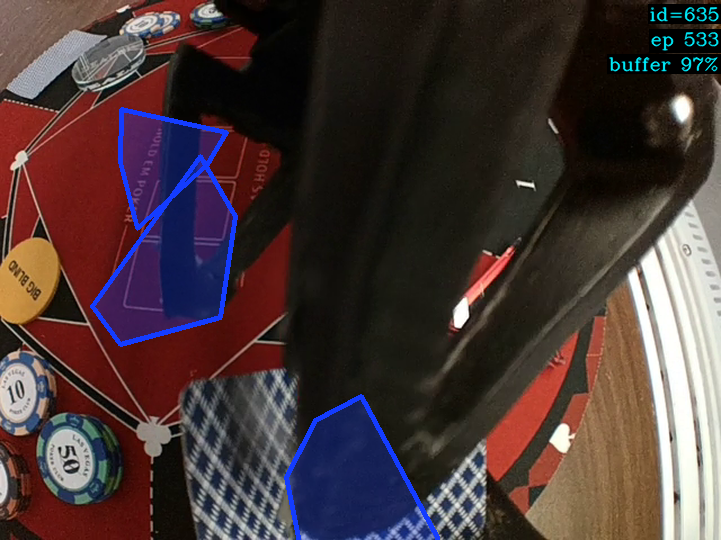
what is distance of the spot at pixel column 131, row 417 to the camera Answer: About 0.13 metres
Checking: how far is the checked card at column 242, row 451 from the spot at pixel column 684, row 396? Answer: About 0.26 metres
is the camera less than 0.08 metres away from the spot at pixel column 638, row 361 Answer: Nope
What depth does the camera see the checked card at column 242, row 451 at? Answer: About 0.06 metres
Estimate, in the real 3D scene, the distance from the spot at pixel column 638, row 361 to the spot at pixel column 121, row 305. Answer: About 0.28 metres
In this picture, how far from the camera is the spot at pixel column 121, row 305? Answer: About 0.15 metres
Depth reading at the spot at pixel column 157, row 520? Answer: About 0.12 metres
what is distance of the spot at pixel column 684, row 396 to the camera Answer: About 0.18 metres
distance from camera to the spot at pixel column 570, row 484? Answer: About 0.15 metres
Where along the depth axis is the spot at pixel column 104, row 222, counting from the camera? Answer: About 0.16 metres
